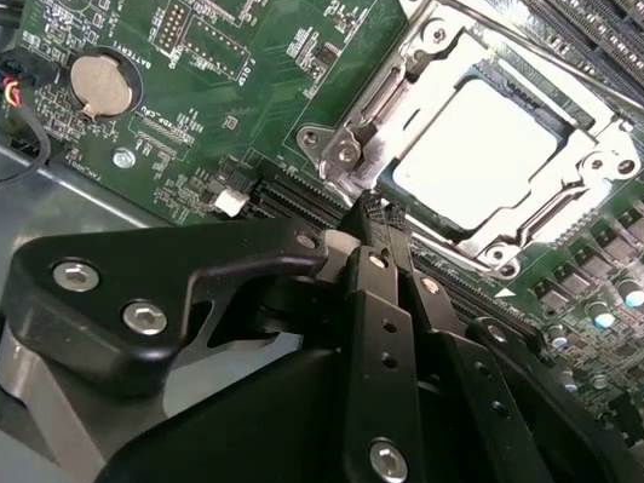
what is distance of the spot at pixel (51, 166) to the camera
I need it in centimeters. 17.9
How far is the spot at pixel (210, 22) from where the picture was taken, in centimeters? 15.0
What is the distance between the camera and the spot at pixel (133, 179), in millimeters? 184
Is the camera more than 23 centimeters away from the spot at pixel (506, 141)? no
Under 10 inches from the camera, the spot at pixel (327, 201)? yes
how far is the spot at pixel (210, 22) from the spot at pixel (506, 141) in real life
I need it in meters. 0.100
